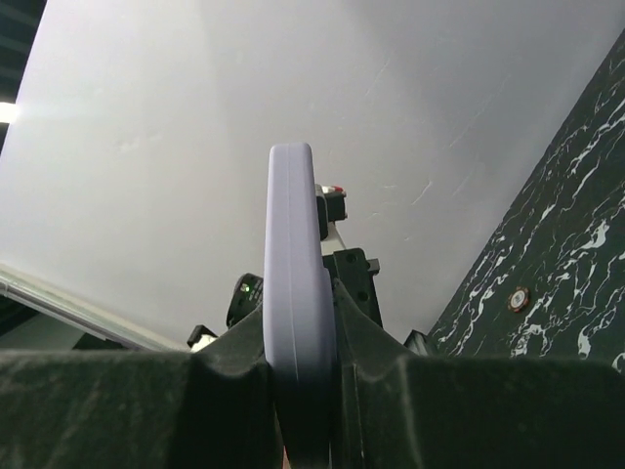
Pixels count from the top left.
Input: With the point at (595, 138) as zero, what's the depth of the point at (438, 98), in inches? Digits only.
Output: 5.9
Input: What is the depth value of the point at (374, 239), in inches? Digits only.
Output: 30.6
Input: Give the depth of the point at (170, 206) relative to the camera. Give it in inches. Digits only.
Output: 30.8
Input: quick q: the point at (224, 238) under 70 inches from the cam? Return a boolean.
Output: true
